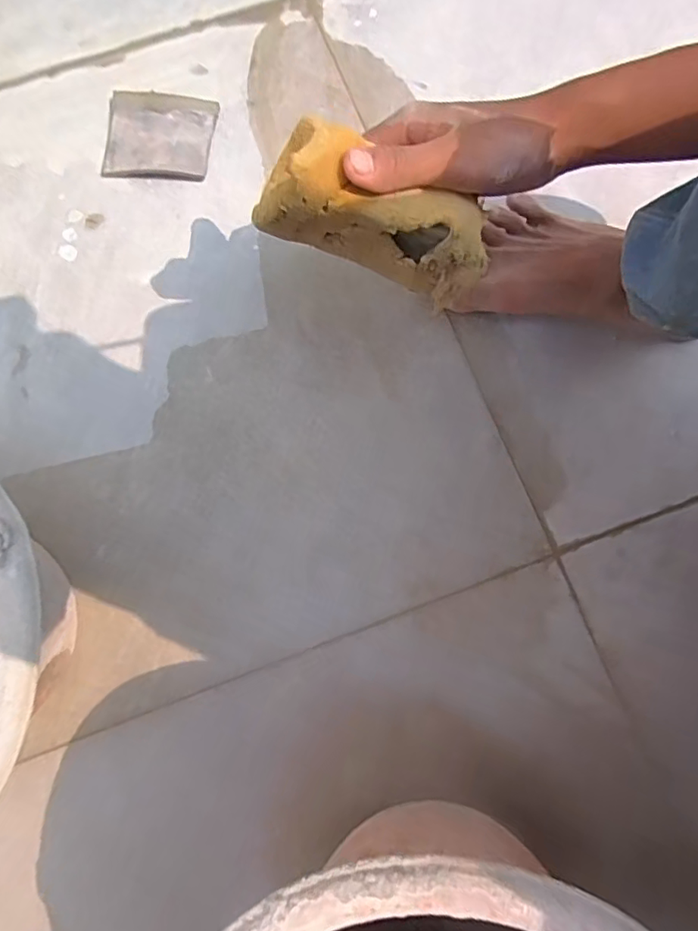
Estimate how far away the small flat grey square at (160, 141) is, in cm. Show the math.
Edges: (107, 133), (214, 133)
Real size ≈ 10.1 cm
Apparent size = 214 − 107 = 107 px
Focal length ≈ 550 px
Depth = focal length × real size ÷ apparent size = 550 × 10.1 ÷ 107 = 51.9 cm
